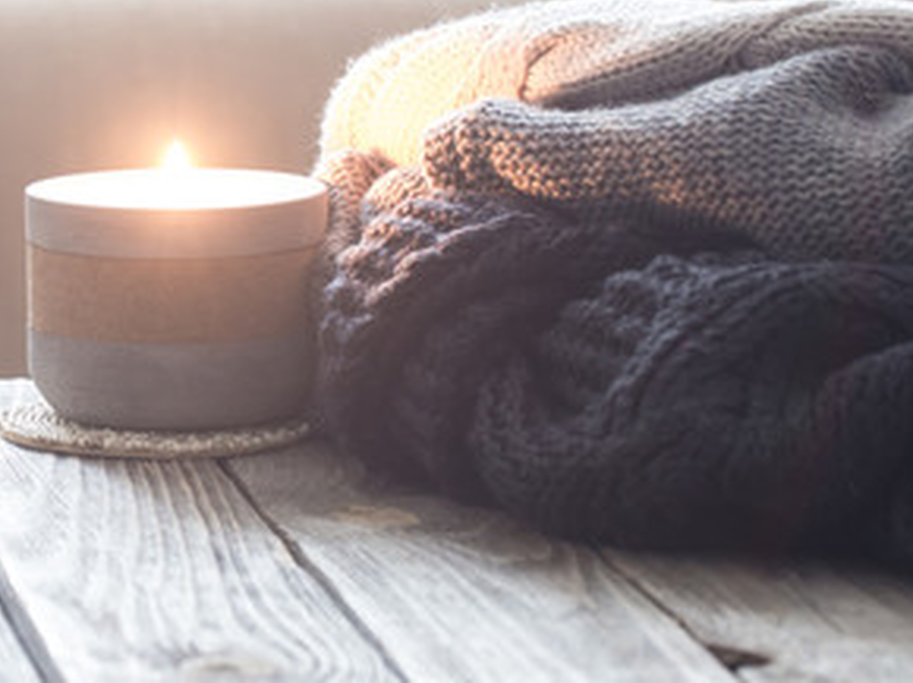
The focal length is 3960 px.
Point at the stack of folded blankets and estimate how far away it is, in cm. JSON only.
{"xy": [656, 269], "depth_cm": 135.1}
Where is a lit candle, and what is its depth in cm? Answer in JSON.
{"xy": [171, 294], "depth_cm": 146.0}
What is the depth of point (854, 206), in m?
1.333
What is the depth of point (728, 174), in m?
1.349
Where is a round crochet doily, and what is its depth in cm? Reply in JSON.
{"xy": [136, 442], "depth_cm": 146.8}
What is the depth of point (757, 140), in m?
1.349
